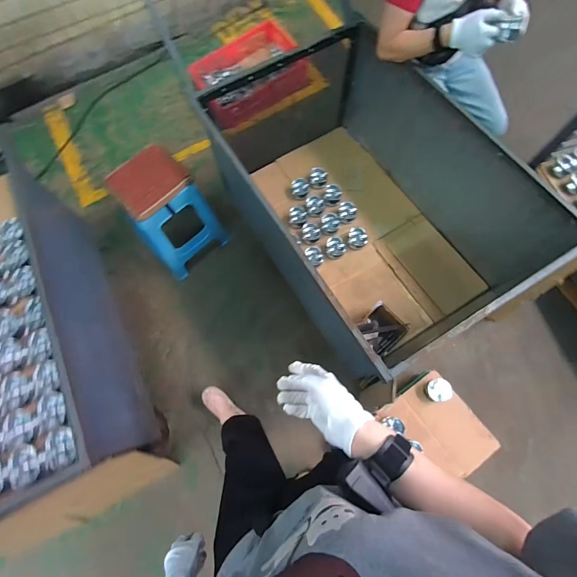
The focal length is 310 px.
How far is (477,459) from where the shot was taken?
1130 mm

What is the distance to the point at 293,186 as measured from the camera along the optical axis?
141.8 centimetres

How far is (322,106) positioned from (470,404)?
1.779 metres

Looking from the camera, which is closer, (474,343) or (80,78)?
(474,343)

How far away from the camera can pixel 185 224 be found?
135.7 cm

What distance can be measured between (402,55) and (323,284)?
0.850 m

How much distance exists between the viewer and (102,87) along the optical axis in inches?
80.92

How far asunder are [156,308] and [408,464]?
4.536ft

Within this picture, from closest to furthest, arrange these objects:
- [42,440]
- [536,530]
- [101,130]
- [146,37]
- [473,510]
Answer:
1. [536,530]
2. [473,510]
3. [42,440]
4. [101,130]
5. [146,37]

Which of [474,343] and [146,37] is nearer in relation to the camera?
[474,343]

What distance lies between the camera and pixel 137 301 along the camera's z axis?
1477mm

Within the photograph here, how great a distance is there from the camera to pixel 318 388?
0.418 meters

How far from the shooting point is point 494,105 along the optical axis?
1.190 meters

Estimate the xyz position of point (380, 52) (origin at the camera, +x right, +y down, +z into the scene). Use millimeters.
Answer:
(314, -805, 1082)

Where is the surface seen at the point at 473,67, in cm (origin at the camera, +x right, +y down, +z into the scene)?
(65.6, -78.2, 113.0)

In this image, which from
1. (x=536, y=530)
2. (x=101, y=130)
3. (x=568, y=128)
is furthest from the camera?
(x=101, y=130)

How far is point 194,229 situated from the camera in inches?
55.83

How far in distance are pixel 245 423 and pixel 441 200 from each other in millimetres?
1175

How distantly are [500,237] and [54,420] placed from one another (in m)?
1.527

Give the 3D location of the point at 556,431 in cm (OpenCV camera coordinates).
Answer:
(109.6, 58.7, 126.4)

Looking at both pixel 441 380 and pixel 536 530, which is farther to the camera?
pixel 441 380

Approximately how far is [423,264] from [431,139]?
52.6 cm

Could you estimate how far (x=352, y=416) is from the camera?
0.389 metres
